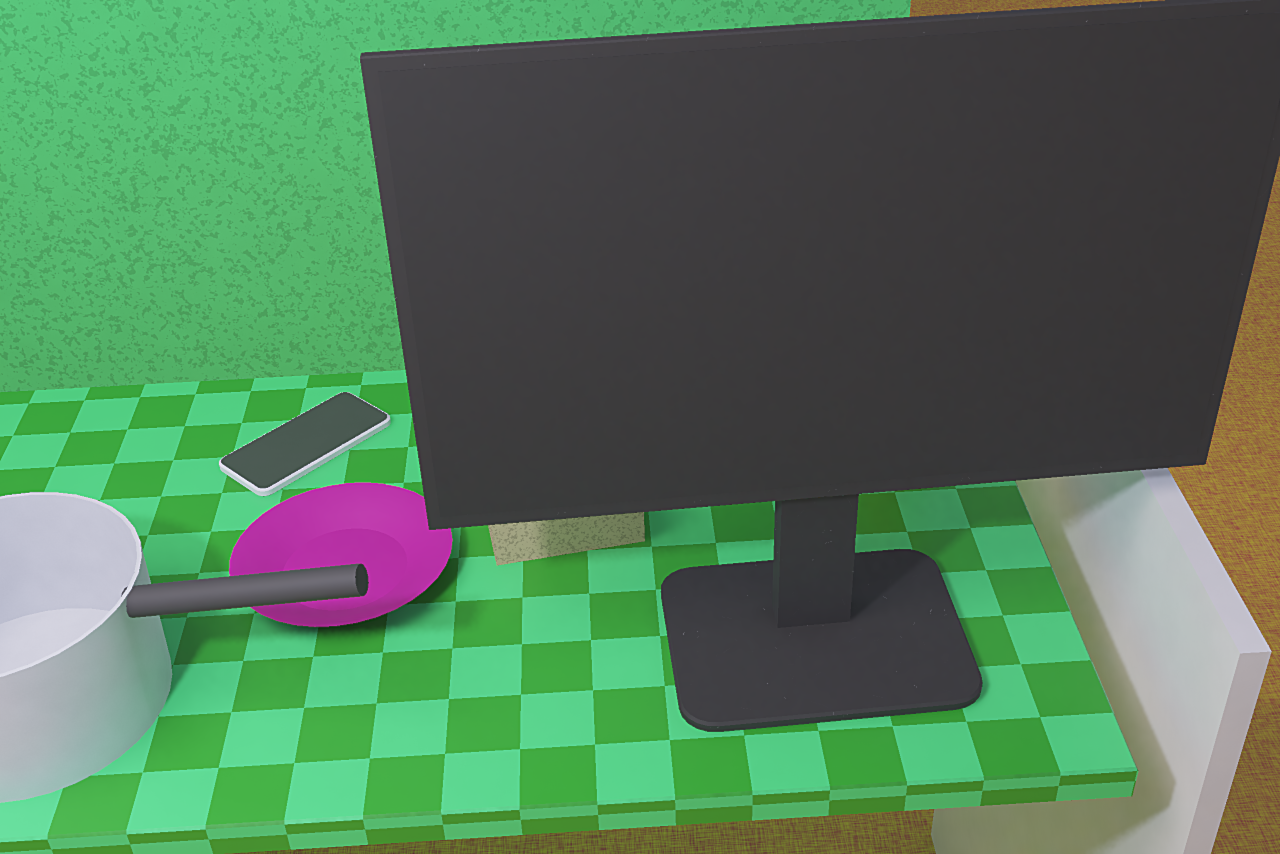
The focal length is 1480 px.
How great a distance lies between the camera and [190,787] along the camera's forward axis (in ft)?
3.344

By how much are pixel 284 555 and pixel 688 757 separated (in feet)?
1.278

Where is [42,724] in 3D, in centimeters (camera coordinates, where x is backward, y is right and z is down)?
(-98.5, -39.6, 19.7)

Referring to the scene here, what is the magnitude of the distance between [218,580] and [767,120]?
47.6cm

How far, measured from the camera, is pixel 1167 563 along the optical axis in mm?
1046

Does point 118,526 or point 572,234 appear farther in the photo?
point 118,526

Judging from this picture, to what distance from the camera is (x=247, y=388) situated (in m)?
1.419

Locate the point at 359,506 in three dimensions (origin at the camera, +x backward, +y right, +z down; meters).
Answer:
(-1.245, -0.235, 0.067)

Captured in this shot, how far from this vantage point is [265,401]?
1.400 metres

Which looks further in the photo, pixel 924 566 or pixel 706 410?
pixel 924 566

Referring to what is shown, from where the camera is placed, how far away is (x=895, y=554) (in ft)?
3.868

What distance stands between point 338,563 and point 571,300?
0.392m

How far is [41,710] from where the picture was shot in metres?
0.978

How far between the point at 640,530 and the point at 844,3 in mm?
710

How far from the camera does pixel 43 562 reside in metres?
1.139

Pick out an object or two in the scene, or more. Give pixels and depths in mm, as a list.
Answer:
- plate [346,537]: 1226 mm

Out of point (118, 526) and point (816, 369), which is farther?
point (118, 526)

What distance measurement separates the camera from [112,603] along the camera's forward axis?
3.788 feet
